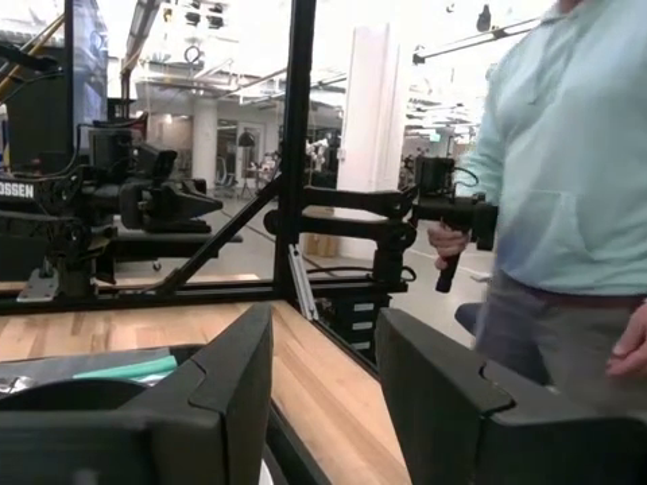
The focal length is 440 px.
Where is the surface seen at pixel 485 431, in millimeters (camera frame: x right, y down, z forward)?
(22, 26, 61)

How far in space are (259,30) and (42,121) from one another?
401.3 cm

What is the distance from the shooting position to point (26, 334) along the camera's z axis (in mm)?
504

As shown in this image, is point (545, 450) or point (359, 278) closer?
point (545, 450)

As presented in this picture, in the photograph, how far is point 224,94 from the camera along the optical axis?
4.990 metres

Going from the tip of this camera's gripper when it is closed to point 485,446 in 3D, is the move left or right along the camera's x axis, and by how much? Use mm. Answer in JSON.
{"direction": "right", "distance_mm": 22}

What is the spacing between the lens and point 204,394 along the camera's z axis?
2.43 inches

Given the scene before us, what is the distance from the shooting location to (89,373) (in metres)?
0.410

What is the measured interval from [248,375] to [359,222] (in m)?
0.850

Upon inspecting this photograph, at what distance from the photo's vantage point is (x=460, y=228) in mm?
802

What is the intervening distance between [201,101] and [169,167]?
473.6 cm

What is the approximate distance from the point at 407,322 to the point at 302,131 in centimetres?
72.0

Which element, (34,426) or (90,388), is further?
(90,388)

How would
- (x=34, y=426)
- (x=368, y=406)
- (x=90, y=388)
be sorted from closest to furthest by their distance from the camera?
(x=34, y=426) < (x=90, y=388) < (x=368, y=406)

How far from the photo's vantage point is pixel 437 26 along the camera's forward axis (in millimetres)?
4990

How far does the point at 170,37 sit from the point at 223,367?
540.2cm

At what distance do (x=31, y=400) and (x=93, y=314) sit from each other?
0.313m

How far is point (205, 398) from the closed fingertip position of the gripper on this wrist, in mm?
53

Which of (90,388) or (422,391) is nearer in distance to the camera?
(422,391)

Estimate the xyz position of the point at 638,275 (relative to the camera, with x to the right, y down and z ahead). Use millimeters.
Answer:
(454, 48, 669)

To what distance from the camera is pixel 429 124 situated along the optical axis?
5229 mm

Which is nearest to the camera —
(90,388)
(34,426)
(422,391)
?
(34,426)

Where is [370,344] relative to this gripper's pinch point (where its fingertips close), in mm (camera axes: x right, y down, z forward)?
(100, 206, 869)

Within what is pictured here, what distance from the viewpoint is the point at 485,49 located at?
194.23 inches

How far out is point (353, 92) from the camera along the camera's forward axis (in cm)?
396.5

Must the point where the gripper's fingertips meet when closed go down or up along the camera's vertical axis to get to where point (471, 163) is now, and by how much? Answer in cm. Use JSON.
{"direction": "up", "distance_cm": 17.5}

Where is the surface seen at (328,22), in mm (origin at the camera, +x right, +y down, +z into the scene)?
(41, -2258, 4496)
